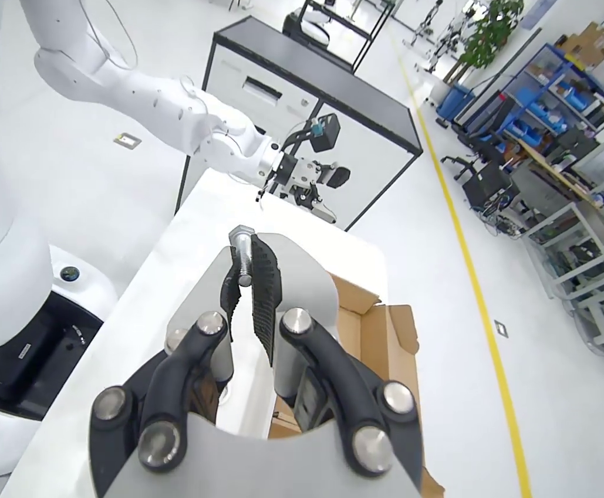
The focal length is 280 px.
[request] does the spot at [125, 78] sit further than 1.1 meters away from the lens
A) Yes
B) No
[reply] B)
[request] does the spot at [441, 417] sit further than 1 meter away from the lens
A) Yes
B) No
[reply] A)
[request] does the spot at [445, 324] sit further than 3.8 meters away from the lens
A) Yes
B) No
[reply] B)
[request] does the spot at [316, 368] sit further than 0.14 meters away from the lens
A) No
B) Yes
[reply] A)
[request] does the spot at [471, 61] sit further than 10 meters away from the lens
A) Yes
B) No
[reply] B)
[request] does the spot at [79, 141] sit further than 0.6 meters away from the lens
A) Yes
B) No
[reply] A)
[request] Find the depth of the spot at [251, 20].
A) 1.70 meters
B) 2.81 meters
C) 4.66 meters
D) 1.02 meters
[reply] D)
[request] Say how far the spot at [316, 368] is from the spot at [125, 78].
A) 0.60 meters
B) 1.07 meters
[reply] A)
